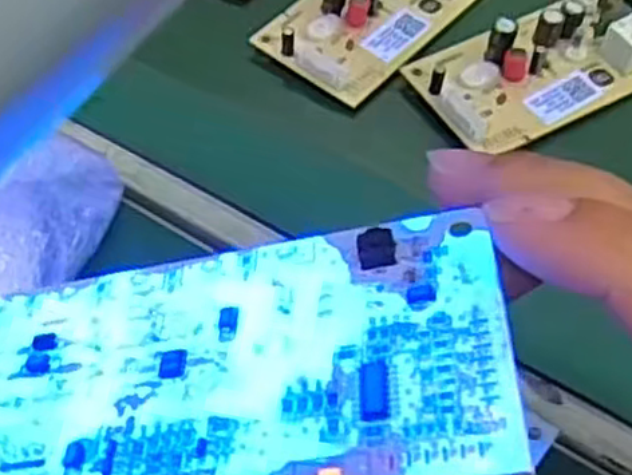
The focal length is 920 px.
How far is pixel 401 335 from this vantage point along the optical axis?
14.8 cm

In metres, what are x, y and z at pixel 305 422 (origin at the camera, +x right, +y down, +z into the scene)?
(-0.002, 0.028, 0.140)

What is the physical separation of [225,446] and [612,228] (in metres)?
0.07

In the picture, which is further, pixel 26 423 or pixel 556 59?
pixel 556 59

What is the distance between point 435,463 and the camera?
0.13 m

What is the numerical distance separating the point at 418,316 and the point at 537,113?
0.22m

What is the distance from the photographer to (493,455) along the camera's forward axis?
5.04 inches

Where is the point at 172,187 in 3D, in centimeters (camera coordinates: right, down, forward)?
(-5.2, -1.8, 33.2)

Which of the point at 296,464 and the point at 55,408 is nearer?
the point at 296,464

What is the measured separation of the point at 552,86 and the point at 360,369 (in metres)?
0.25

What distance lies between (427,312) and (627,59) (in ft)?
0.82

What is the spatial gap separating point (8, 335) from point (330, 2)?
24.8 cm

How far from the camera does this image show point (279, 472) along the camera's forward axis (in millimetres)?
135

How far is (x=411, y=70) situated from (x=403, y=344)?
9.30 inches

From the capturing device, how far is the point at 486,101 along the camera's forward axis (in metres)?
0.35

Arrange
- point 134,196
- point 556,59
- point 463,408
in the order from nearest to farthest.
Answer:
1. point 463,408
2. point 134,196
3. point 556,59

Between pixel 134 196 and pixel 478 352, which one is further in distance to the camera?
pixel 134 196

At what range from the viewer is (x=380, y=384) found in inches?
5.58

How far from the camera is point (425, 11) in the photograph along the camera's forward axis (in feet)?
1.28

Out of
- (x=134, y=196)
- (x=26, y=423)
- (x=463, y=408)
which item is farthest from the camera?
(x=134, y=196)

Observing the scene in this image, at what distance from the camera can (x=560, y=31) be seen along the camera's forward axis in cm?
37.0

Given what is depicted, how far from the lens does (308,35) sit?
1.235ft

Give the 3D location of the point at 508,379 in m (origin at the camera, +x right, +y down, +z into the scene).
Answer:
(0.029, 0.021, 0.137)
